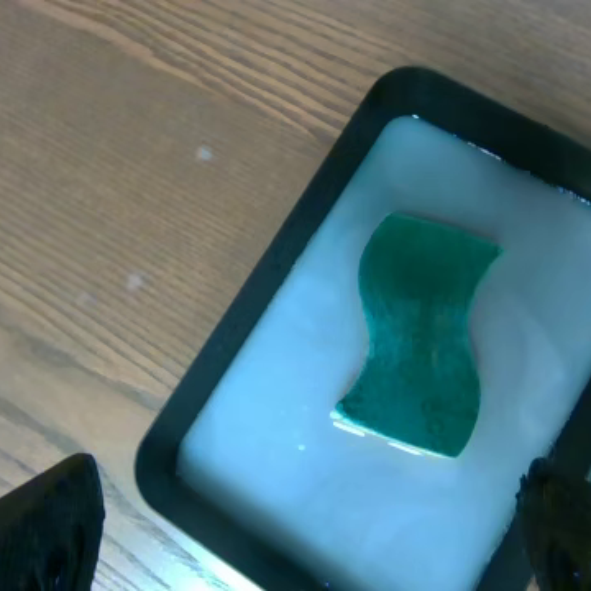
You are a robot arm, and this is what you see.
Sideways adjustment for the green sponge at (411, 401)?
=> right: 4.9 cm
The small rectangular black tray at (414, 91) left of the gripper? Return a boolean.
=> false
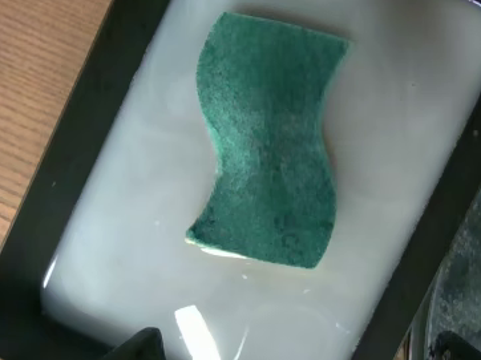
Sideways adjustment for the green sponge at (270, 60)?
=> left: 1.3 cm
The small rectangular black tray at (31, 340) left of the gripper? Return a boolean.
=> true
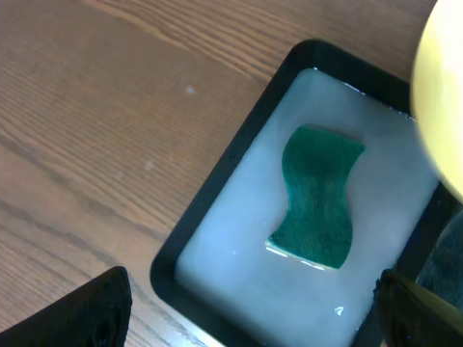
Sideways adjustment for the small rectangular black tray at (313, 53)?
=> right: 5.7 cm
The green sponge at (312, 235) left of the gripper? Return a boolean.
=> false
